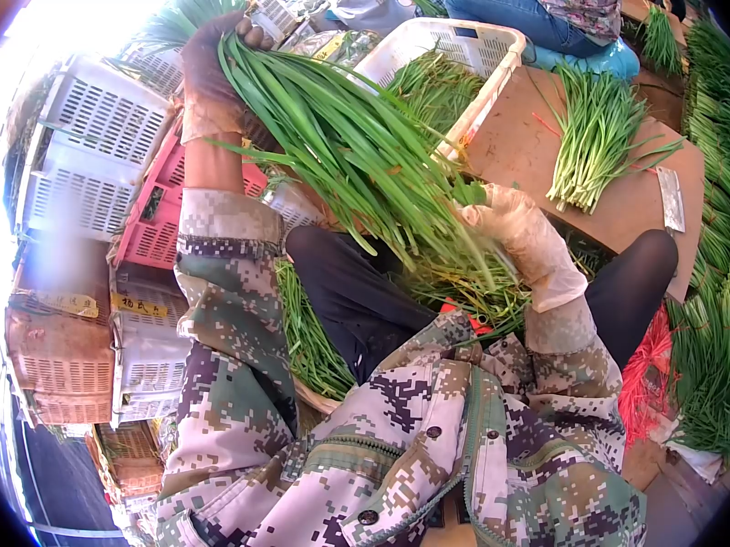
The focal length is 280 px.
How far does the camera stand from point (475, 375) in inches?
11.38

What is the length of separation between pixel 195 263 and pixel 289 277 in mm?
555

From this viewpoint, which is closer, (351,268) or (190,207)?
(190,207)

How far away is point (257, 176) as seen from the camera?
0.74 meters

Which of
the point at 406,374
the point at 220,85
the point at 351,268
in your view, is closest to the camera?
the point at 220,85

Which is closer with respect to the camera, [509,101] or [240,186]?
[240,186]

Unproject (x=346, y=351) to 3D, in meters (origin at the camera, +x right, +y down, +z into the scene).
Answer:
(-0.032, 0.139, 0.484)

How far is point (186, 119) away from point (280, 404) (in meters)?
0.30

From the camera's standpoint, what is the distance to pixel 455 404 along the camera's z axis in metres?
0.25

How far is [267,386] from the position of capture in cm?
26.3

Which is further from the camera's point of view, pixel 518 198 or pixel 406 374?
pixel 406 374

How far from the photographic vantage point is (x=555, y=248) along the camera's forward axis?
23.0 centimetres

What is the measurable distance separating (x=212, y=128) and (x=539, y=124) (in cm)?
64.7

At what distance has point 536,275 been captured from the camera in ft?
0.83

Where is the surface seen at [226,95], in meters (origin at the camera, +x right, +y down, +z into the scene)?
(-0.130, -0.166, 0.199)

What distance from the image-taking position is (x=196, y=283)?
0.23m

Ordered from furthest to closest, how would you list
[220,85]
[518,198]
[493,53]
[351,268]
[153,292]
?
[153,292] → [493,53] → [351,268] → [518,198] → [220,85]

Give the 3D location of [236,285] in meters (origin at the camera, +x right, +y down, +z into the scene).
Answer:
(-0.129, 0.013, 0.261)

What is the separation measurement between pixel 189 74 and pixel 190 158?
0.276ft

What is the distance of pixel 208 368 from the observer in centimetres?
20.0

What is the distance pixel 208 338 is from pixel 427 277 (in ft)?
1.71

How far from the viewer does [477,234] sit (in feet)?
0.85

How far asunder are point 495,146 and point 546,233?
0.41 m
